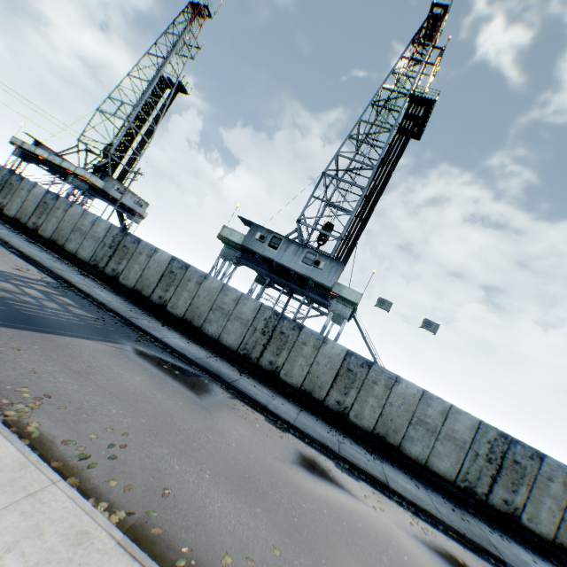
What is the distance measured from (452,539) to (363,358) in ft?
21.4

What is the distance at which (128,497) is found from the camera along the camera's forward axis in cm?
439

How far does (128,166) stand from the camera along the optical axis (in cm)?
3897

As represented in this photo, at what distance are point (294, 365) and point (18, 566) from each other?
38.2 ft

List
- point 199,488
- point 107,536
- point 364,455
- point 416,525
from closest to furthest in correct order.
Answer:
point 107,536 < point 199,488 < point 416,525 < point 364,455

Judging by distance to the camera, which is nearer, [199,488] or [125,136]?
[199,488]

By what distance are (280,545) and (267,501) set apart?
975 millimetres

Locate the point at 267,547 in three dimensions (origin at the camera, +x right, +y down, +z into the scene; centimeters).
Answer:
(-28, 449, 481)

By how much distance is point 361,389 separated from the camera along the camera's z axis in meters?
13.2

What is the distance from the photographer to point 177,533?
423cm

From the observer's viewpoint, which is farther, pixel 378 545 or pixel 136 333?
pixel 136 333

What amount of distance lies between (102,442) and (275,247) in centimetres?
1533

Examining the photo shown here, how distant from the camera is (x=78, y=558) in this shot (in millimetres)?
3115

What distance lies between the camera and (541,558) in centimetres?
1026

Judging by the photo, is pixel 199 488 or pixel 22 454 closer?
pixel 22 454

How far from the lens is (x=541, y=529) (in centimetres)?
1099

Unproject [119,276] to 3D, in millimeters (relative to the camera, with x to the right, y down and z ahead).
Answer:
(-9737, -394, 16797)

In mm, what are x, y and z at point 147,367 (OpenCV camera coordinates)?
(-4471, 2752, 9320)

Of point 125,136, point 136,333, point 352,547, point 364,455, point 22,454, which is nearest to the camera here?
point 22,454

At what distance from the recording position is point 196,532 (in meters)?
4.41

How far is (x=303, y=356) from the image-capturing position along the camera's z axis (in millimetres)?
13938

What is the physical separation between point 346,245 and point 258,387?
48.6 ft

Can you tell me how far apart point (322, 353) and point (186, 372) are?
252 inches
